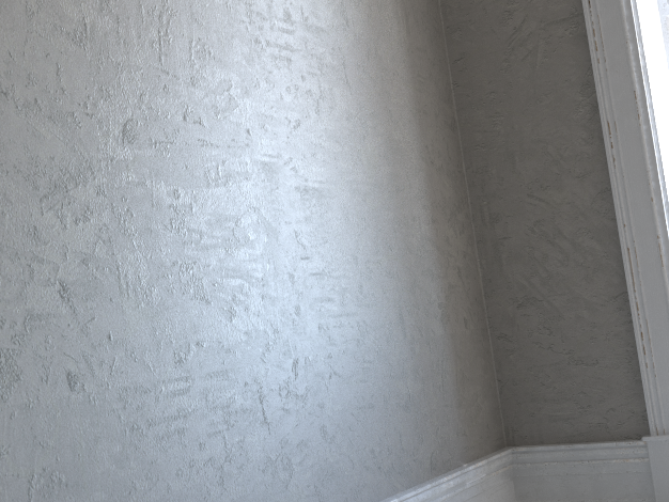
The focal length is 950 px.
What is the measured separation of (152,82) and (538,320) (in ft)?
7.25

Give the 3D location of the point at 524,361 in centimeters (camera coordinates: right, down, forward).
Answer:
(85, 50, 425)

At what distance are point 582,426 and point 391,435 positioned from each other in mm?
1062

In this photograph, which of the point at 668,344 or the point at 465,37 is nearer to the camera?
the point at 668,344

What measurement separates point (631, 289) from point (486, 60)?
1221mm

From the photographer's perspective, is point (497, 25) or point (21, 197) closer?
point (21, 197)

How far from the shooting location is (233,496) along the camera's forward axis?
2.70m

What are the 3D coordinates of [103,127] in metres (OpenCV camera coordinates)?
(-0.62, -0.33, 2.53)

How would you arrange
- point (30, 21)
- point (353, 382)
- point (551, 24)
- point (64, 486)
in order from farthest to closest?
point (551, 24) > point (353, 382) > point (30, 21) > point (64, 486)

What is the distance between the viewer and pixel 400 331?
367 cm

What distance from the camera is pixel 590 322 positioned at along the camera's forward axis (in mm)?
4091

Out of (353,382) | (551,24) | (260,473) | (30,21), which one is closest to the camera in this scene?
(30,21)

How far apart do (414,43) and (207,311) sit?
194 centimetres

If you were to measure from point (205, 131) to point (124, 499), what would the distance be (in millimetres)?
1132

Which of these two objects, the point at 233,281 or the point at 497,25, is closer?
the point at 233,281

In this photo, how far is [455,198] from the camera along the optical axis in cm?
429

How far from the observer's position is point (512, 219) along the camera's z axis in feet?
14.1

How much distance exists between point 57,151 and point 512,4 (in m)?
2.56

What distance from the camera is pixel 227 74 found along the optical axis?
3026 millimetres

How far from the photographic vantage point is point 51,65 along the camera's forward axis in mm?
2413

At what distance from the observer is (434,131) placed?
4.22 metres

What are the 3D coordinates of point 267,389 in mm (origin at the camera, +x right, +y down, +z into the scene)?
(-208, 430, 2920)

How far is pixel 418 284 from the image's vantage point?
12.6 feet
